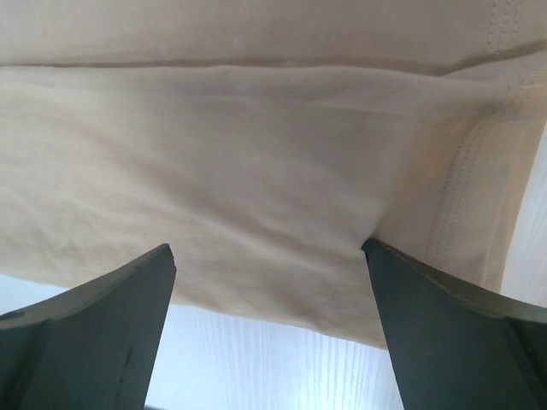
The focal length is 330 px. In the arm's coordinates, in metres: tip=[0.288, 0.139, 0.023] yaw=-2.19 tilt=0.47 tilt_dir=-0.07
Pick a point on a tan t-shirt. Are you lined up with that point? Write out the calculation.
Tan t-shirt: pixel (255, 145)
Where the gripper would land: (277, 235)
Offset right in the picture ≈ -0.010 m
Offset up in the picture ≈ 0.042 m
Picture right, in the arm's axes = (cos(yaw), sin(yaw)) = (cos(-2.19), sin(-2.19)) = (-0.580, -0.814)
Picture up, in the arm's axes = (-sin(yaw), cos(yaw)) = (0.814, -0.580)
Move = offset right × picture right + offset up × picture up = -0.010 × (-0.580, -0.814) + 0.042 × (0.814, -0.580) = (0.040, -0.016) m
Target = tip + move = (0.288, 0.139) + (0.040, -0.016) = (0.328, 0.123) m
Length of the move = √(0.040² + (-0.016)²) = 0.043 m
Lined up (within 0.02 m)? 0.043 ≥ 0.02, so no
